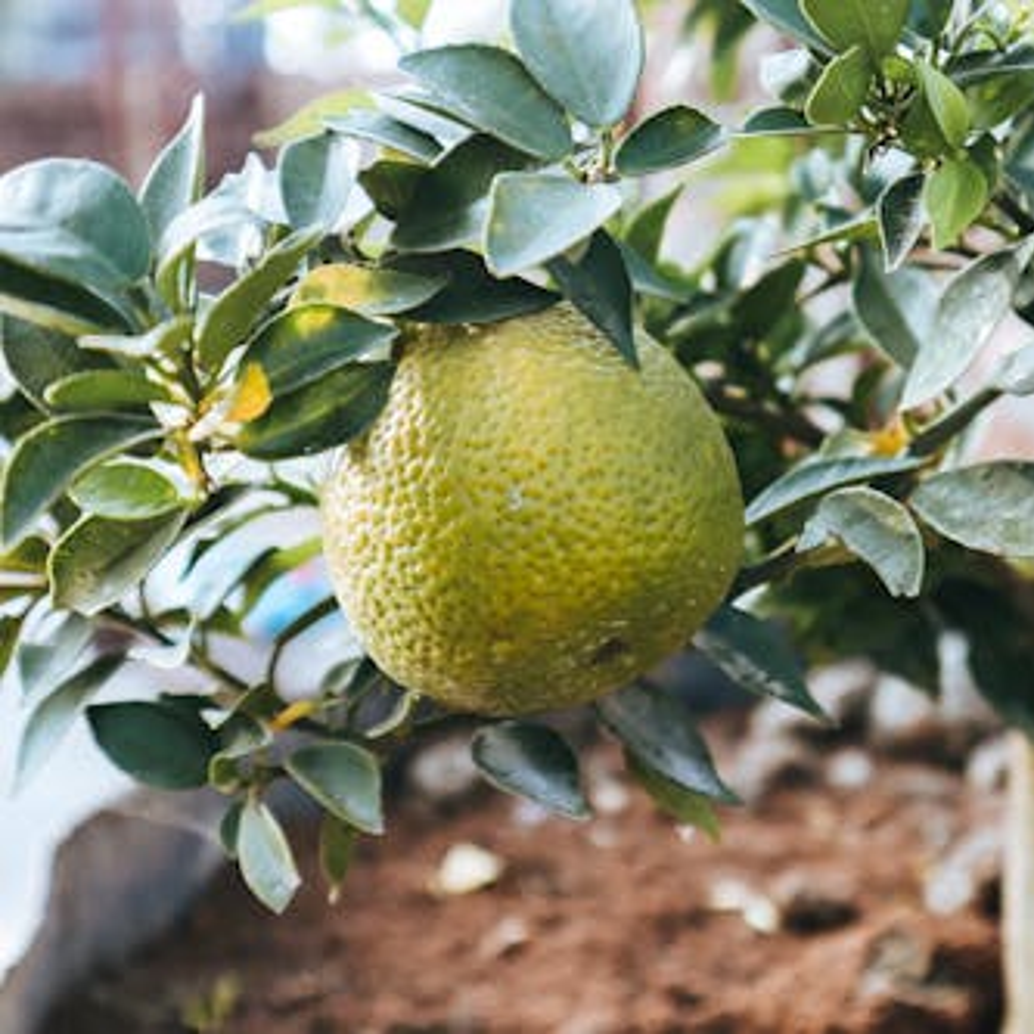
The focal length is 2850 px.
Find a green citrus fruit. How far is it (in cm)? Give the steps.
Position in the image: (532, 517)
Edges: (346, 610), (718, 423)
Span in pixels = sqrt((718 - 346)^2 + (610 - 423)^2) = 416 px
Actual span ≈ 8.3 cm
Distance = focal length * actual span / span in pixels = 2850 * 8.3 / 416 = 56.9 cm
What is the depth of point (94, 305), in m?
0.552
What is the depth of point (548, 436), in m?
0.558
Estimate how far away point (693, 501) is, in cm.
57.4
